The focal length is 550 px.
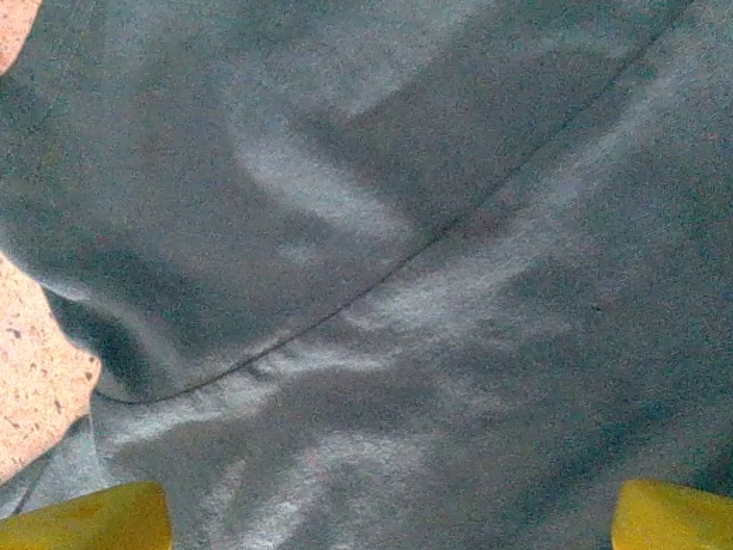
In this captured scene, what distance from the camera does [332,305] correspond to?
0.546ft

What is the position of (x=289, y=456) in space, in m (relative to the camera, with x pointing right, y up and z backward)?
(-0.025, -0.058, -0.174)

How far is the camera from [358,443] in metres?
0.17

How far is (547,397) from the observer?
147 mm

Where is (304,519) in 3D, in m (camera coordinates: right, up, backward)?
(-0.020, -0.079, -0.174)

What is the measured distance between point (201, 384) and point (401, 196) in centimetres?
9.2

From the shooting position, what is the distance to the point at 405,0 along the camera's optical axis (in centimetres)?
15.4

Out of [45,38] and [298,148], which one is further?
[45,38]

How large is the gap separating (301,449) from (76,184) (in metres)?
0.12

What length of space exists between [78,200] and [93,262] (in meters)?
0.02

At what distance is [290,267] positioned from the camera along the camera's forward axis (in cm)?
17.0

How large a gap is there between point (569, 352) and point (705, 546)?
81mm

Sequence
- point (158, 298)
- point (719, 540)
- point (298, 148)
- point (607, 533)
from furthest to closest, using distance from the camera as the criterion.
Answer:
point (158, 298) → point (298, 148) → point (607, 533) → point (719, 540)

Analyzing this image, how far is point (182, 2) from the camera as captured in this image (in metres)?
0.18

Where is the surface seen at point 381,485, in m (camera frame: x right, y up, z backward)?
(0.005, -0.064, -0.164)

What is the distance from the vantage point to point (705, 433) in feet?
0.44

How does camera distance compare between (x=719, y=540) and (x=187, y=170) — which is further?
(x=187, y=170)

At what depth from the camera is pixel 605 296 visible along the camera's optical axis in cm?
14.0

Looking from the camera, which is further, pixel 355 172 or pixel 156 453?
pixel 156 453

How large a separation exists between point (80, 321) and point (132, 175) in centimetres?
5.7

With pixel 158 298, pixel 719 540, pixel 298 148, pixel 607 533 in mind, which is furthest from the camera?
pixel 158 298

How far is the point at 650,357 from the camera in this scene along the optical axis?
13.7 cm
